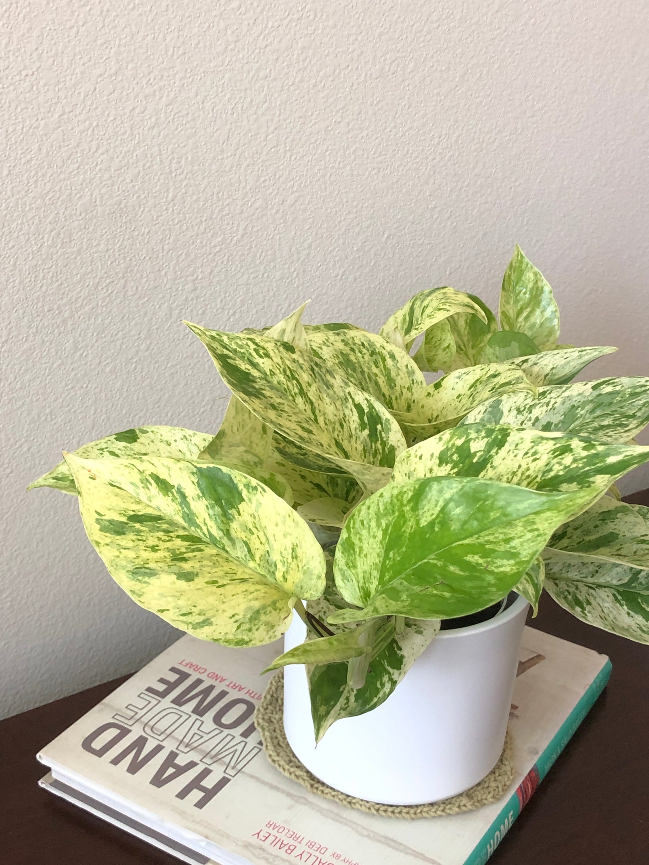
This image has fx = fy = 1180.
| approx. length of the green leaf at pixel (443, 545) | 113 mm |
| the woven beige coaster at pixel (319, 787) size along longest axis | 152 mm |
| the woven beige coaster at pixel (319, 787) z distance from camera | 719 mm |
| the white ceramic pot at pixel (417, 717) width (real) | 132 mm |
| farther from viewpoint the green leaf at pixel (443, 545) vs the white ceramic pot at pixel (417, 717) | the white ceramic pot |
